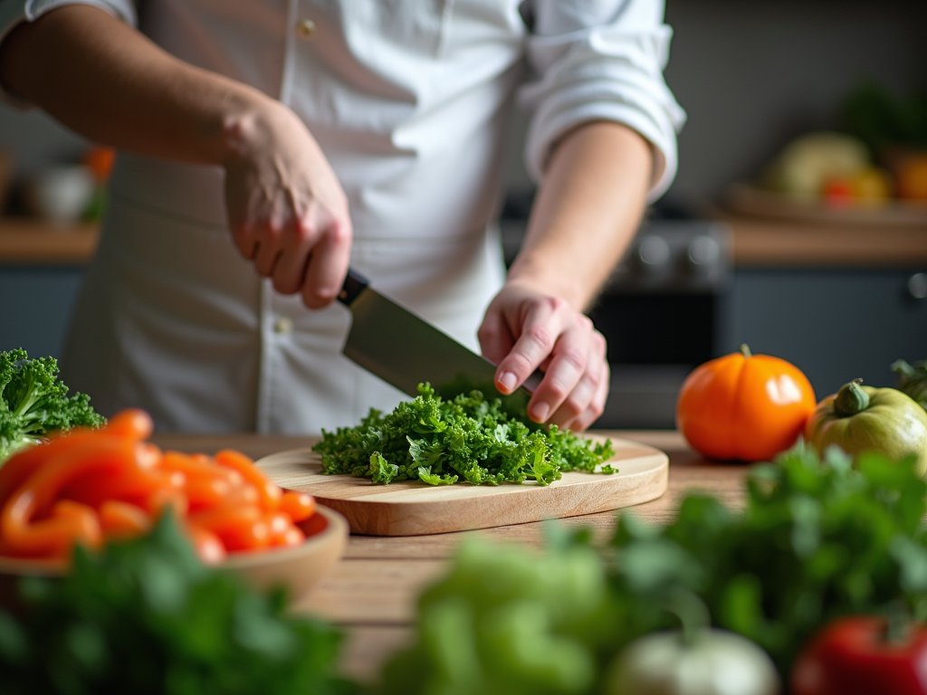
Kindly provide the distance between the green vegetable pile near (457, 445) and the chef's knife near (416, 349). (Unit: centimetres)
The green vegetable pile near (457, 445) and the chef's knife near (416, 349) sit about 17.7 centimetres from each other.
Guess the length of the green vegetable pile near (457, 445). (Unit: centimetres)
Taking its longest dimension, the green vegetable pile near (457, 445) measures about 22.5 centimetres.
Say which is more distant from the camera: the chef's knife near (416, 349) or the wooden cutting board near (471, 499).
Of the pair the chef's knife near (416, 349) and the wooden cutting board near (471, 499), the one farther out is the chef's knife.
